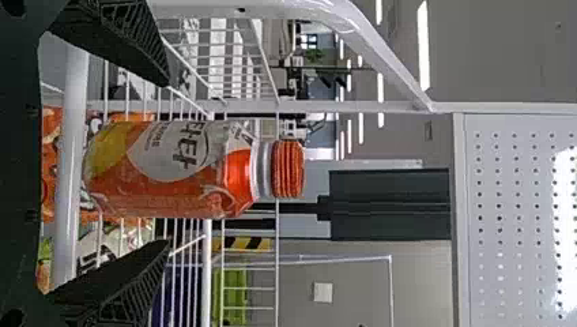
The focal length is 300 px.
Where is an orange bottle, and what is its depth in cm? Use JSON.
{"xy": [170, 169], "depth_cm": 16.7}
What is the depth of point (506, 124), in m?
0.400
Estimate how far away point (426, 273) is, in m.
1.944
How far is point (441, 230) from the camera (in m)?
1.355
